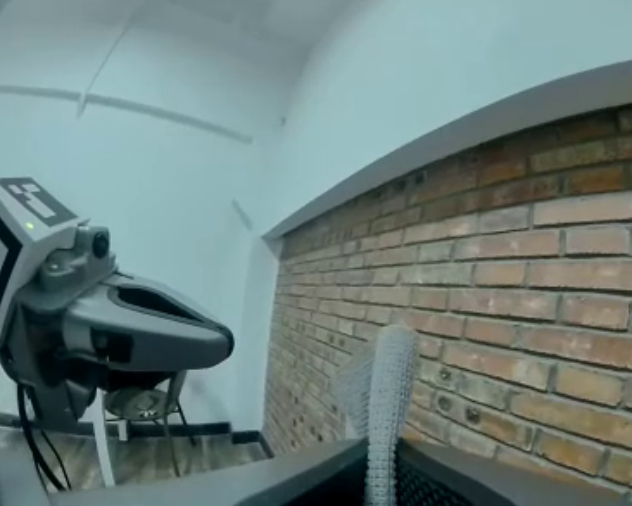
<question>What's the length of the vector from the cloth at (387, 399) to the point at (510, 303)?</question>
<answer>~445 millimetres</answer>
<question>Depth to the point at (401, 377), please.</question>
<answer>93 millimetres.</answer>
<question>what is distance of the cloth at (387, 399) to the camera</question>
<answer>It's roughly 88 millimetres from the lens.</answer>
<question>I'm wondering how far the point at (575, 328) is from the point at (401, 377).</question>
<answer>408 millimetres or so.</answer>
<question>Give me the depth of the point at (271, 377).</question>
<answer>It's roughly 1545 millimetres from the lens.</answer>
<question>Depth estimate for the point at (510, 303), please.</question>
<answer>Estimated at 388 millimetres.</answer>
